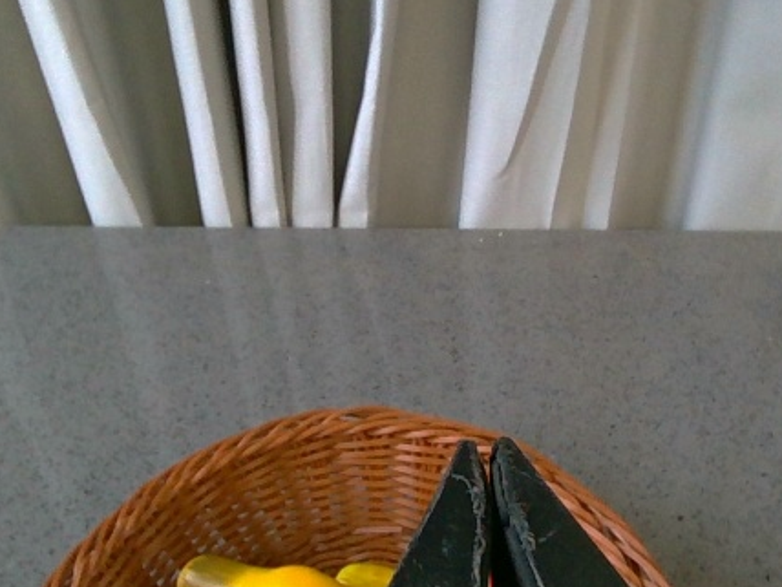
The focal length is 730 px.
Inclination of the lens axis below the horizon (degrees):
36
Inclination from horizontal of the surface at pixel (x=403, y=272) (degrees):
0
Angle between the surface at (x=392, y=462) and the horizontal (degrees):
71
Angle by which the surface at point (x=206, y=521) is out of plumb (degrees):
21
